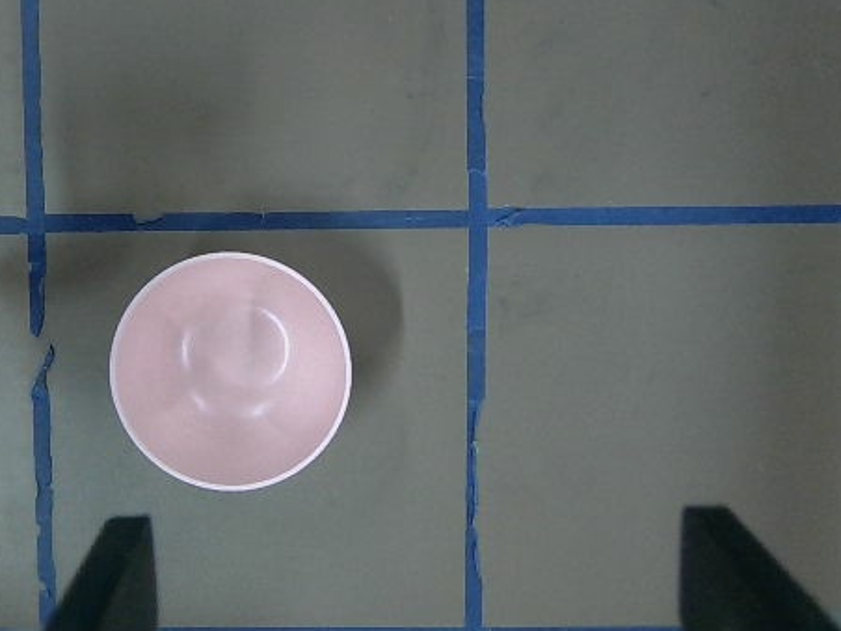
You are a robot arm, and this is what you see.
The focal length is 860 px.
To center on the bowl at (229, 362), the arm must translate left.
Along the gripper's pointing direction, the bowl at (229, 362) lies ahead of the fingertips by 310 mm.
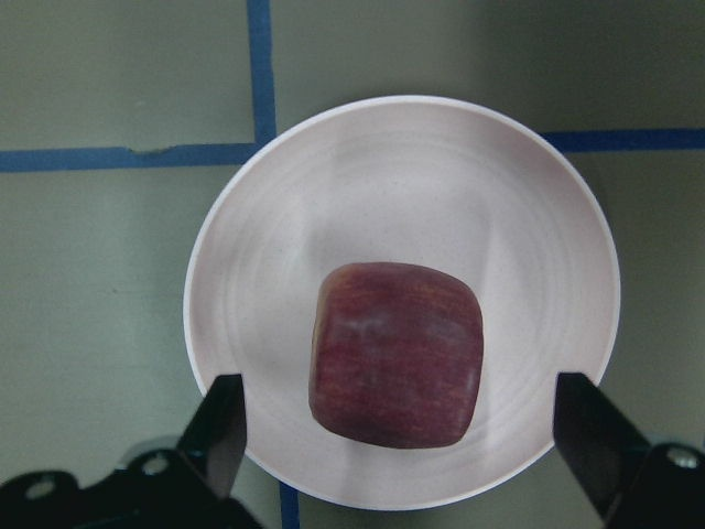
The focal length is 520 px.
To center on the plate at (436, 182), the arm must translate right.
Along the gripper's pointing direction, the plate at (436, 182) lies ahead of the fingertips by 91 mm.
